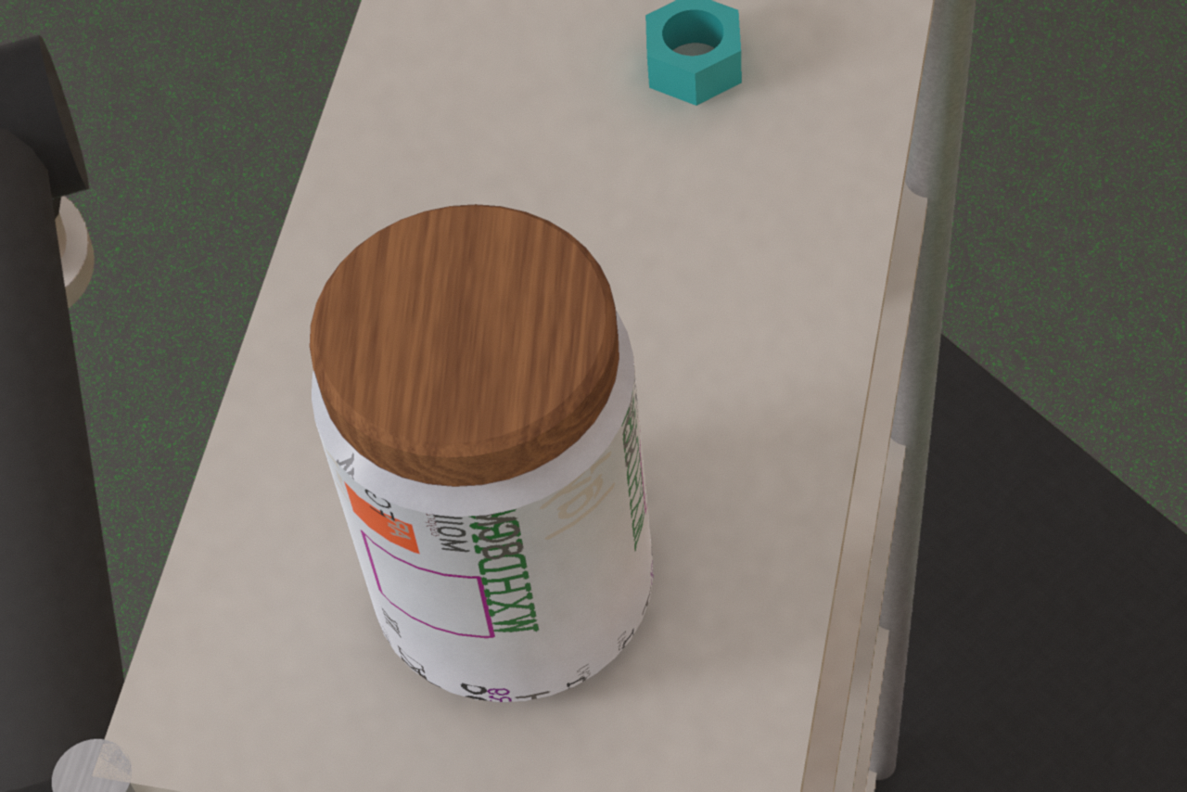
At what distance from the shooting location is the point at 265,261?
8.208 ft

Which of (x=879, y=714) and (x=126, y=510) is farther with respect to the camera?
(x=126, y=510)

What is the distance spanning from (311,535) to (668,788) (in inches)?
4.36

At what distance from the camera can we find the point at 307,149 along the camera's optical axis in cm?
258.5

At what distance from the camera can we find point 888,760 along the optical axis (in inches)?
47.96

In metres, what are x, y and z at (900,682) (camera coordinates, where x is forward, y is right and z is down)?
(1.143, 0.154, 0.144)

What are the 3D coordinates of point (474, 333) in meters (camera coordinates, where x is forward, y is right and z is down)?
(0.452, -0.024, -0.012)

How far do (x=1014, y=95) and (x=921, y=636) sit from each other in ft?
4.568

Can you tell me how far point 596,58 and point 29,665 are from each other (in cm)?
33.2

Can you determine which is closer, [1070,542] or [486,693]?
[486,693]

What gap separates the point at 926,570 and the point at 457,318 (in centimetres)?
88.5

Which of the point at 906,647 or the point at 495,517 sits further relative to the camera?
the point at 906,647

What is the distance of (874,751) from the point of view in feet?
3.964

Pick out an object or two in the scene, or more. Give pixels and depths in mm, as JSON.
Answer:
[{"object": "nut", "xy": [694, 70], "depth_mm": 614}]

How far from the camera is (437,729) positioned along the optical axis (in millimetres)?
527

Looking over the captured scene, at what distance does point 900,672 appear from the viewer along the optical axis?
113.3 cm

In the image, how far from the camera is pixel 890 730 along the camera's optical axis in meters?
1.185

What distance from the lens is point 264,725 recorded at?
531 mm
